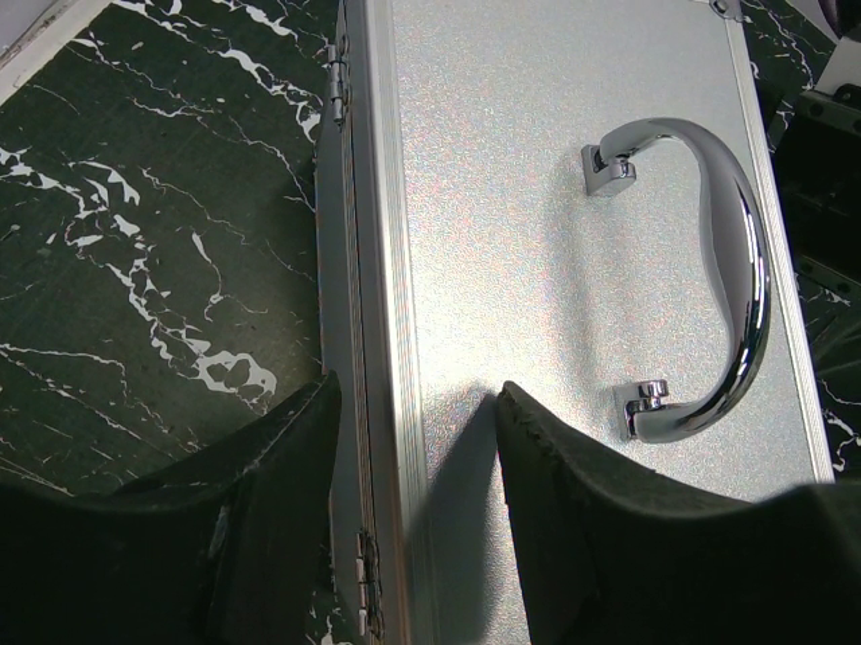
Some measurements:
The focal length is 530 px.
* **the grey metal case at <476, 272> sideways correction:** right: 1.8 centimeters
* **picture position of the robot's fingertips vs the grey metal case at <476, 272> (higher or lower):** lower
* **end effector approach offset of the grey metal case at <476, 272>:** 3.1 centimeters
